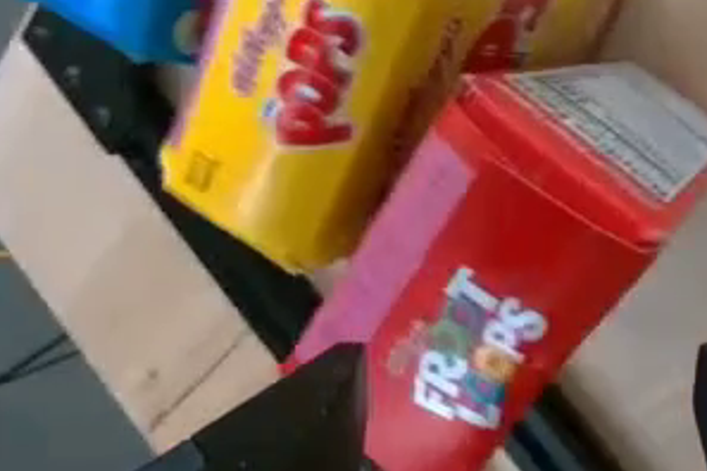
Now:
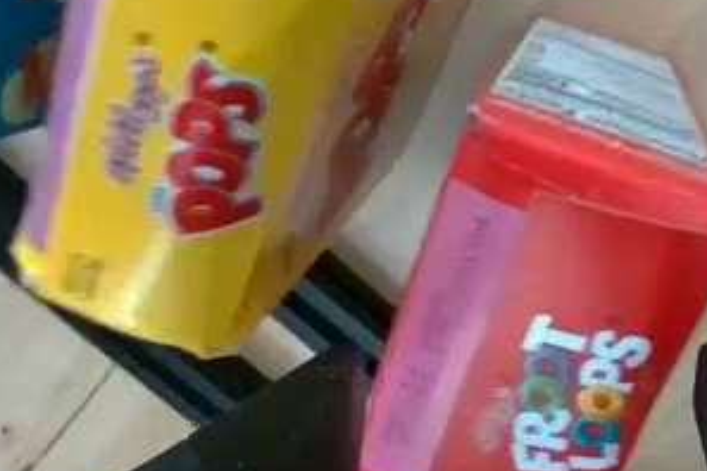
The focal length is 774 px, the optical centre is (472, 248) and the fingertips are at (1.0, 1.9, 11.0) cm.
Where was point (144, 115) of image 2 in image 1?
[267, 38]
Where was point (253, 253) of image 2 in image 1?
[338, 176]
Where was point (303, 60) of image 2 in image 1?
[393, 5]
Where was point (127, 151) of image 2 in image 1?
[250, 67]
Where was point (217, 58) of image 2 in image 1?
out of view
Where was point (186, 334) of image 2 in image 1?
[279, 241]
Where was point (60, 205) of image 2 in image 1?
[195, 110]
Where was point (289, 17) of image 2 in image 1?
out of view
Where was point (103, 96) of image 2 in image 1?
[241, 20]
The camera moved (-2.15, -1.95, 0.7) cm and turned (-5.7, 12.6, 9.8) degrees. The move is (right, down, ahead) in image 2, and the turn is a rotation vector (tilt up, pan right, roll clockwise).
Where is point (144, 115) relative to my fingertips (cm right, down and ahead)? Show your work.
Match in image 1: (267, 38)
Lens distortion: small
With the camera's turn undone = (267, 38) rotated by (5.7, -12.6, -9.8) degrees = (15, -13)
Shift in x = 15 − 144 = -129 px
Pixels from centre = 15 − 472 = -457 px
Depth = (focal length × move right − pixels from centre × move ahead) / shift = (774 × (-2.15) − (-457) × 0.7) / (-129) = (-1664.1 − (-319.9)) / (-129) = -1344.2 / (-129) = 10.4 cm
Right of the camera = (x − centre x) × depth / focal length = (144 − 472) × 10.4 / 774 = -4.4 cm
Down from the camera = (y − centre y) × depth / focal length = (115 − 248) × 10.4 / 774 = -1.8 cm
From the fingertips = (right, down, depth) − fingertips = (-4.4, -1.8, 10.4) − (1.0, 1.9, 11.0) = (-5.4, -3.7, -0.6) cm
Would closing now pinch that exact spot? no
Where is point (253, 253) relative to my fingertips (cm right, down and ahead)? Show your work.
Match in image 1: (338, 176)
Lens distortion: small
With the camera's turn undone = (338, 176) rotated by (5.7, -12.6, -9.8) degrees = (132, 131)
Shift in y = 131 − 253 = -122 px
Pixels from centre = 131 − 248 = -117 px
Depth = (focal length × move down − pixels from centre × move ahead) / shift = (774 × (-1.95) − (-117) × 0.7) / (-122) = (-1509.3 − (-81.9)) / (-122) = -1427.4 / (-122) = 11.7 cm
Right of the camera = (x − centre x) × depth / focal length = (253 − 472) × 11.7 / 774 = -3.3 cm
Down from the camera = (y − centre y) × depth / focal length = (253 − 248) × 11.7 / 774 = 0.1 cm
From the fingertips = (right, down, depth) − fingertips = (-3.3, 0.1, 11.7) − (1.0, 1.9, 11.0) = (-4.3, -1.8, 0.7) cm
Would closing now pinch that exact spot? maybe
